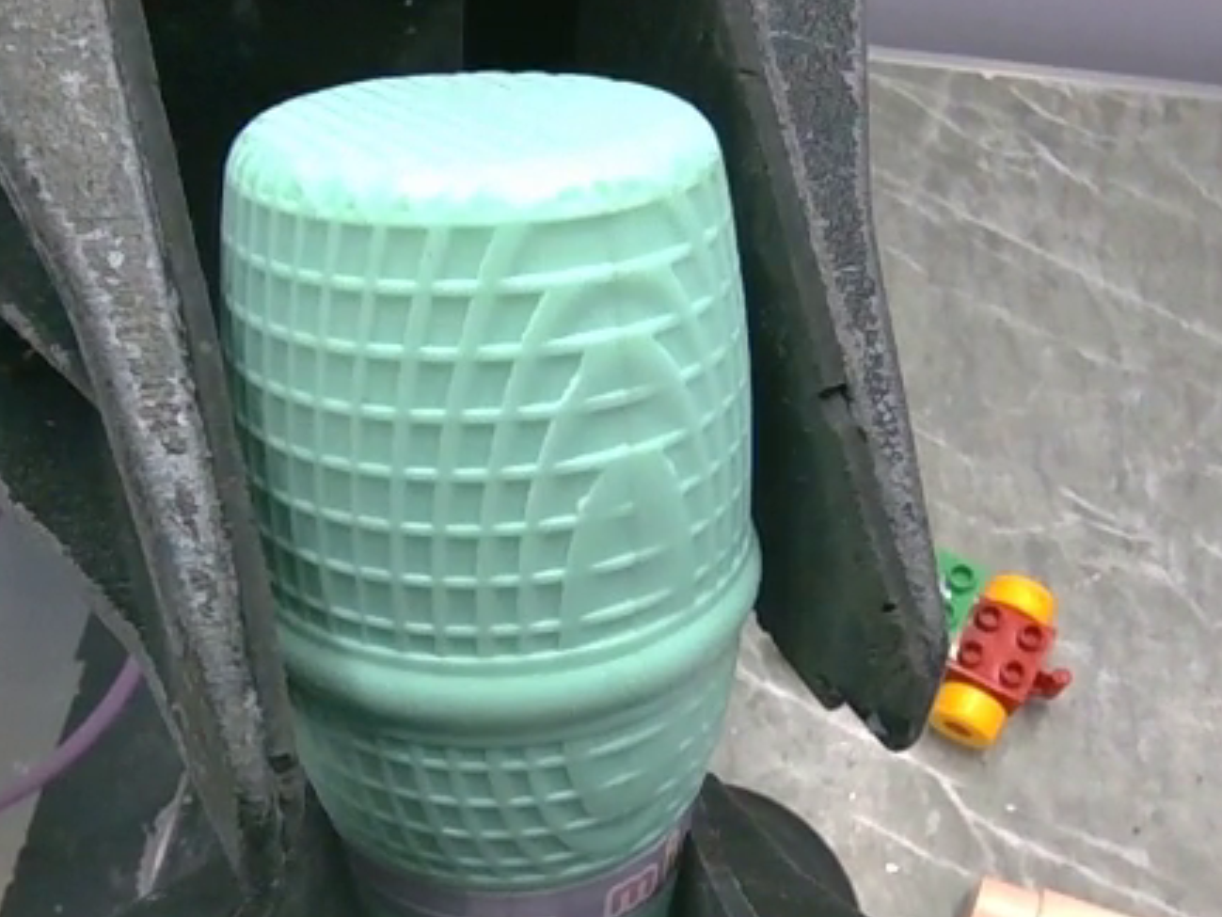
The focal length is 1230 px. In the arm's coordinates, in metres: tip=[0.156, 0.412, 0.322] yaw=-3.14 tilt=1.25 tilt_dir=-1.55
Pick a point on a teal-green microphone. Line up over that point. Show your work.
Teal-green microphone: at (481, 283)
Spot straight below the gripper: (519, 797)
Gap right in the image ≈ 0.007 m (measured parallel to the ground, though from here the point appears left of the landing spot)
Gap up in the image ≈ 0.011 m
Image right, in the arm's axes = (cos(yaw), sin(yaw)) = (cos(-3.14), sin(-3.14)) = (-1.000, -0.002)
Image up, in the arm's axes = (-sin(yaw), cos(yaw)) = (0.002, -1.000)
Move = gap right × image right + gap up × image up = 0.007 × (-1.000, -0.002) + 0.011 × (0.002, -1.000) = (-0.007, -0.011) m
Target = tip + move = (0.156, 0.412) + (-0.007, -0.011) = (0.149, 0.401) m
Distance to move = √((-0.007)² + (-0.011)²) = 0.013 m
Lined up already (within 0.02 m)? 0.013 < 0.02, so yes
